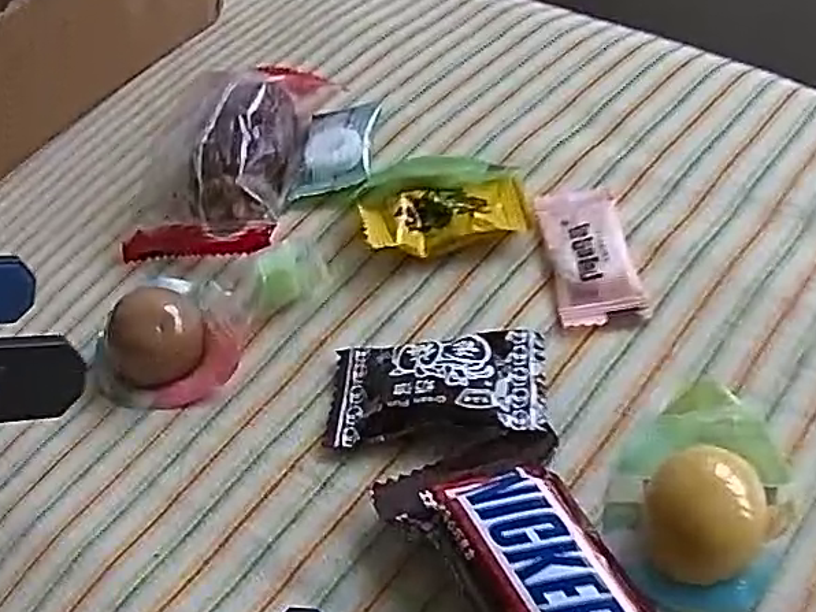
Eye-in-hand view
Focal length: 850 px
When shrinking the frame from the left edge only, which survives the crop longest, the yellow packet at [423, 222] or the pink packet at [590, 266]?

the pink packet

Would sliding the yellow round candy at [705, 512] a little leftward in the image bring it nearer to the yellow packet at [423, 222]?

yes

